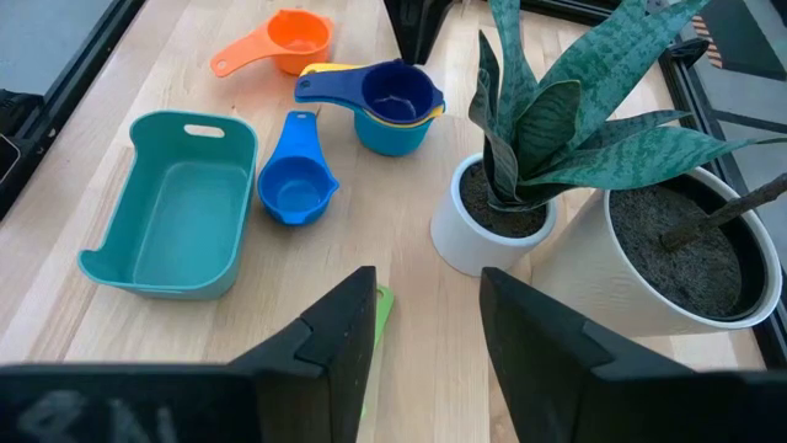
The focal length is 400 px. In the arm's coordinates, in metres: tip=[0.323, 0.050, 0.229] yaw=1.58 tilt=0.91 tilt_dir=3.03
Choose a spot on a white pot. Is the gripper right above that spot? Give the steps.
White pot: at (471, 247)
Where the gripper would land: (356, 397)
Error right in the image ≈ 0.087 m
Error up in the image ≈ 0.114 m
Image right, in the arm's axes = (cos(yaw), sin(yaw)) = (cos(1.58), sin(1.58)) = (-0.009, 1.000)
Image up, in the arm's axes = (-sin(yaw), cos(yaw)) = (-1.000, -0.009)
Move = error right · image right + error up · image up = 0.087 · (-0.009, 1.000) + 0.114 · (-1.000, -0.009) = (-0.115, 0.086) m
New position = tip + move = (0.323, 0.050) + (-0.115, 0.086) = (0.208, 0.136) m
Distance to move = √((-0.115)² + 0.086²) = 0.144 m
Lined up (within 0.02 m)? 0.144 ≥ 0.02, so no
